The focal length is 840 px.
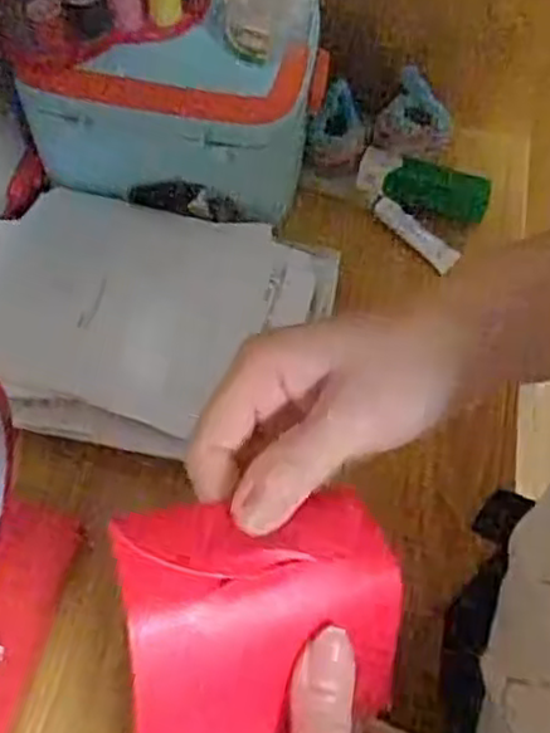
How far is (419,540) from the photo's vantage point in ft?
1.975

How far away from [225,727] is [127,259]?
1.338 ft

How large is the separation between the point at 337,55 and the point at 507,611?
0.417 m

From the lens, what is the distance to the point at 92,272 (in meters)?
0.633

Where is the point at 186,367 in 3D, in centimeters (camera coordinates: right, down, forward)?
(-6.8, -0.1, 65.1)

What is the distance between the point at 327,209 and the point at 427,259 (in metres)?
0.091

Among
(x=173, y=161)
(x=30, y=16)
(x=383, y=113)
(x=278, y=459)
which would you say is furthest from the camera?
(x=383, y=113)

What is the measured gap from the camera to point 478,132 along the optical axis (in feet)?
2.264

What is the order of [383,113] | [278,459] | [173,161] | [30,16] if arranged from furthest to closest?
1. [383,113]
2. [173,161]
3. [30,16]
4. [278,459]

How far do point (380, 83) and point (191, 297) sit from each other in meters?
0.232

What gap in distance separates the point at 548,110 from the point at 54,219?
407mm

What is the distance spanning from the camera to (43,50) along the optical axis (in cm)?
54.3

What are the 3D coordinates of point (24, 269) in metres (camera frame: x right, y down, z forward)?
(-0.190, -0.074, 0.625)

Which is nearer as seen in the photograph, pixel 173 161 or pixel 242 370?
pixel 242 370

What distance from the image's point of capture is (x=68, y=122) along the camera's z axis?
582 mm

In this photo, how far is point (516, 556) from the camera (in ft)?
1.580

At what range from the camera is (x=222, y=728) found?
285 millimetres

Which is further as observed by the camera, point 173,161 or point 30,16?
point 173,161

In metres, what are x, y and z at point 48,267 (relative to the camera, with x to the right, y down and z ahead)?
(-0.172, -0.076, 0.628)

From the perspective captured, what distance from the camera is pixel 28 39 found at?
1.774 feet

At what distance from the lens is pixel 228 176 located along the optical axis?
0.608 metres

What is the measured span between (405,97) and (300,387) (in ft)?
1.448

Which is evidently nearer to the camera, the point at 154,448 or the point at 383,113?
the point at 154,448
